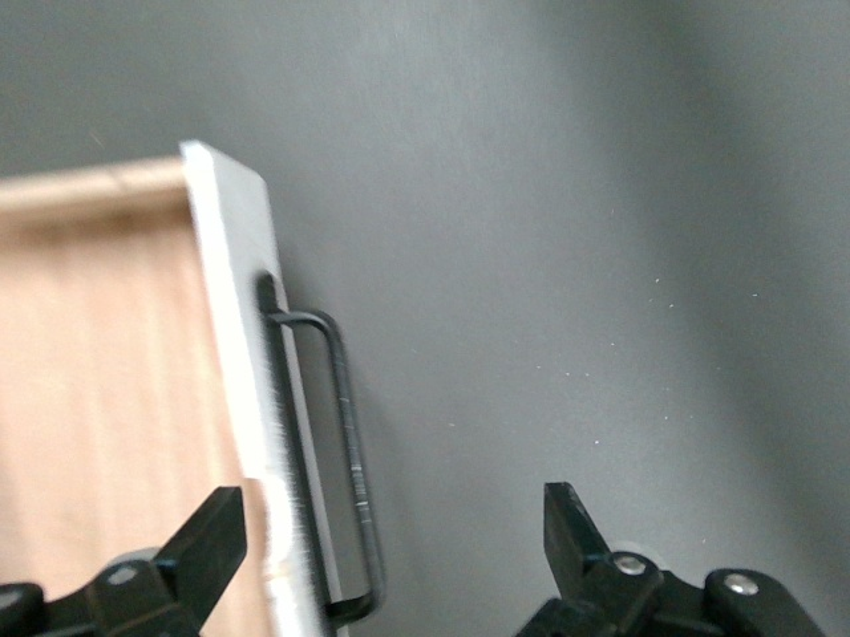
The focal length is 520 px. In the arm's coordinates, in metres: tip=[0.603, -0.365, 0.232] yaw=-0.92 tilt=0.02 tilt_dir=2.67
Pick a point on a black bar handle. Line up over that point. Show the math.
Black bar handle: at (343, 611)
Going straight down, the gripper lands at: (421, 373)
Error right in the picture ≈ -0.036 m
Error up in the picture ≈ -0.092 m
Picture right, in the arm's axes = (cos(yaw), sin(yaw)) = (cos(-0.92), sin(-0.92)) = (0.606, -0.796)
Picture up, in the arm's axes = (-sin(yaw), cos(yaw)) = (0.796, 0.606)
Move = error right · picture right + error up · picture up = -0.036 · (0.606, -0.796) + (-0.092) · (0.796, 0.606) = (-0.095, -0.027) m
Goal = tip + move = (0.603, -0.365) + (-0.095, -0.027) = (0.508, -0.392) m
Length of the move = √((-0.095)² + (-0.027)²) = 0.099 m
Lined up before moving (within 0.02 m)? 0.099 ≥ 0.02, so no
